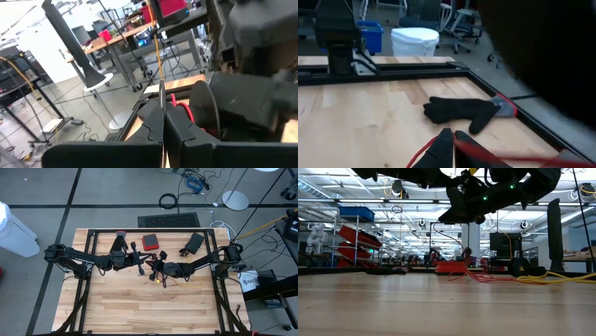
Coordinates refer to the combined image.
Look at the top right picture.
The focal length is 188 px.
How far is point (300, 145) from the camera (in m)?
0.28
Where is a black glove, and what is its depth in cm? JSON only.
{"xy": [465, 111], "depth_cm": 41.1}
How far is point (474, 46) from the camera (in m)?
3.90
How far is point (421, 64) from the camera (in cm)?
58.4
